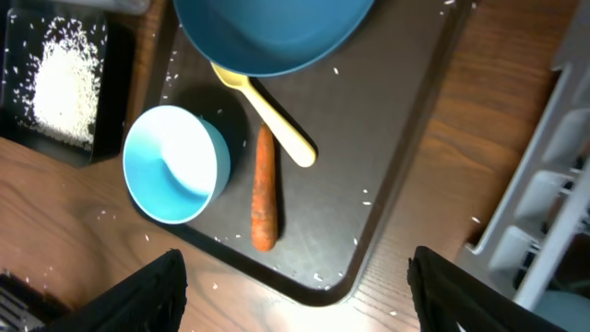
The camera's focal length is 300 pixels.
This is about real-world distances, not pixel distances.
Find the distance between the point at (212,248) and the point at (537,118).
33.6 cm
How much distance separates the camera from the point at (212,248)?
34.5 cm
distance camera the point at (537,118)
23.6 cm
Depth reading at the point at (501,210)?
21.9 cm
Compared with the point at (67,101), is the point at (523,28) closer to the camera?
yep
